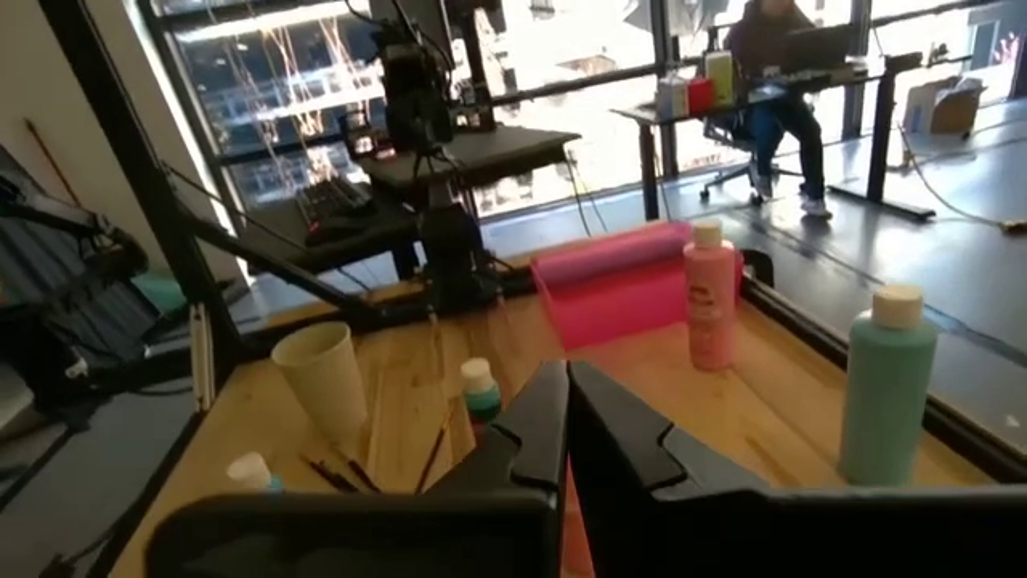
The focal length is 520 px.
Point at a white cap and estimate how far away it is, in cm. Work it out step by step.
Pixel: (896, 310)
Edges: (897, 284), (897, 328)
Span in the image = 328 - 284 = 44 px
True span ≈ 2.9 cm
Distance from the camera = focal length * true span / span in the image = 520 * 2.9 / 44 = 34.3 cm
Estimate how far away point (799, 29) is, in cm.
244.1
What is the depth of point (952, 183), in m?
2.933
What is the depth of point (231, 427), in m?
0.629
